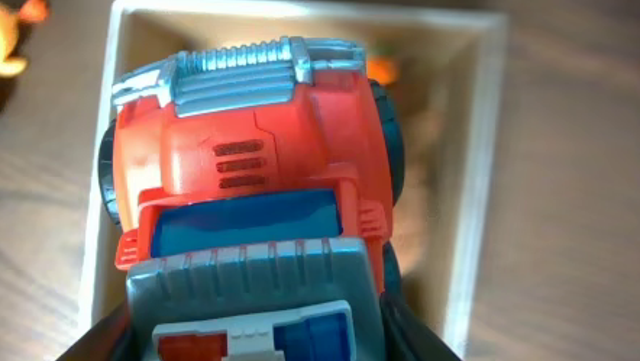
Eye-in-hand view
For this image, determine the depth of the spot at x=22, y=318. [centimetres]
34.9 cm
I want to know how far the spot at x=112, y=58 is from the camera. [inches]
8.9 in
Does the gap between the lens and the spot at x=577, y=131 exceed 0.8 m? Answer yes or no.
no
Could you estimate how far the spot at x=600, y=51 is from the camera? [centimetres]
31.3 cm
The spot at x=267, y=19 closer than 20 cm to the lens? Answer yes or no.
no
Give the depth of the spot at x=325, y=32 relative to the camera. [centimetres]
26.1 cm
